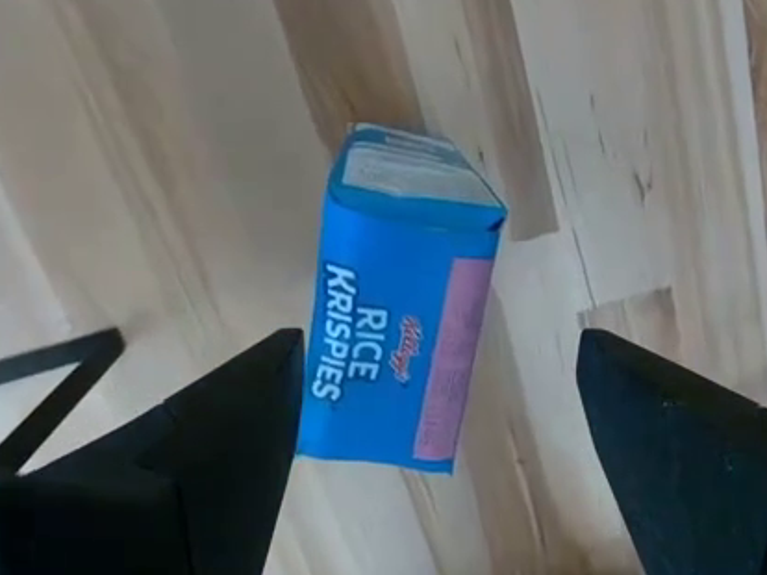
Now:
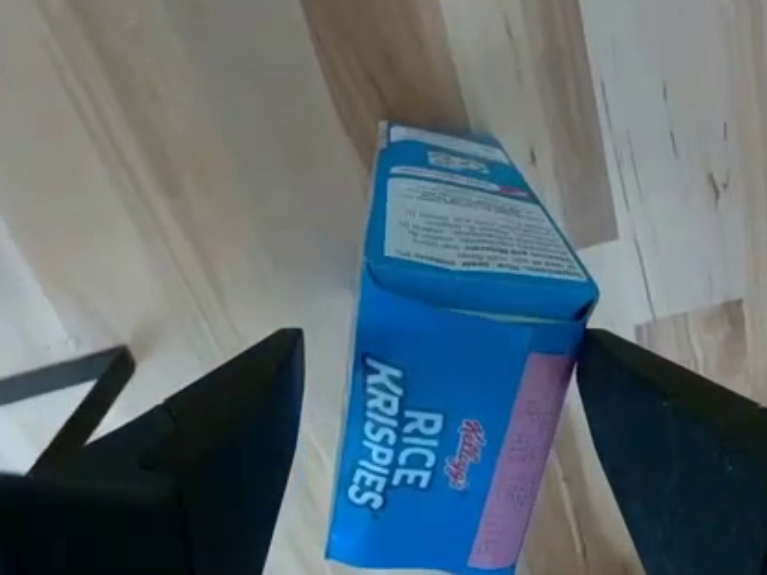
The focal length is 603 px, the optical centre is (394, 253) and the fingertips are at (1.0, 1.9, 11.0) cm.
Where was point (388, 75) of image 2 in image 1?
[356, 88]
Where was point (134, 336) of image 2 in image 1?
[126, 319]
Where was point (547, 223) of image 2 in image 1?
[477, 179]
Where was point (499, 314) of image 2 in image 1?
[432, 226]
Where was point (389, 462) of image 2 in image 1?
[345, 356]
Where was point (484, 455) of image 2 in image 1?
[422, 348]
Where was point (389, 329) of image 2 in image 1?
[346, 239]
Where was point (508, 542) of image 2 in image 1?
[444, 434]
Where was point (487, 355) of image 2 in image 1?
[422, 259]
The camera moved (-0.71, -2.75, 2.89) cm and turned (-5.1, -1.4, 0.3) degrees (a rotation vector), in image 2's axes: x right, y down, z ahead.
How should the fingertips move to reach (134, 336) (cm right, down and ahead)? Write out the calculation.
Same point in image 1: (126, 319)
Lens distortion: small
With the camera's turn undone = (126, 319) rotated by (5.1, 1.4, -0.3) degrees = (145, 266)
Parallax in y = 266 − 336 = -70 px
Pixels from centre = 266 − 253 = 13 px
Depth = (focal length × move down − pixels from centre × move ahead) ÷ parallax = (603 × (-2.75) − 13 × 2.89) ÷ (-70) = (-1658.25 − 37.57) ÷ (-70) = -1695.82 ÷ (-70) = 24.2 cm
Right of the camera = (x − centre x) × depth ÷ focal length = (134 − 394) × 24.2 ÷ 603 = -10.4 cm
Down from the camera = (y − centre y) × depth ÷ focal length = (336 − 253) × 24.2 ÷ 603 = 3.3 cm
From the fingertips = (right, down, depth) − fingertips = (-10.4, 3.3, 24.2) − (1.0, 1.9, 11.0) = (-11.4, 1.4, 13.2) cm
Would the fingertips close on that exact spot? no
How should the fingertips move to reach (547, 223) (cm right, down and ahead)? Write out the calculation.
Same point in image 1: (477, 179)
Lens distortion: small
With the camera's turn undone = (477, 179) rotated by (5.1, 1.4, -0.3) degrees = (493, 123)
Parallax in y = 123 − 223 = -100 px
Pixels from centre = 123 − 253 = -130 px
Depth = (focal length × move down − pixels from centre × move ahead) ÷ parallax = (603 × (-2.75) − (-130) × 2.89) ÷ (-100) = (-1658.25 − (-375.7)) ÷ (-100) = -1282.55 ÷ (-100) = 12.8 cm
Right of the camera = (x − centre x) × depth ÷ focal length = (547 − 394) × 12.8 ÷ 603 = 3.2 cm
Down from the camera = (y − centre y) × depth ÷ focal length = (223 − 253) × 12.8 ÷ 603 = -0.6 cm
From the fingertips = (right, down, depth) − fingertips = (3.2, -0.6, 12.8) − (1.0, 1.9, 11.0) = (2.2, -2.5, 1.8) cm
Would the fingertips close on that exact spot? no
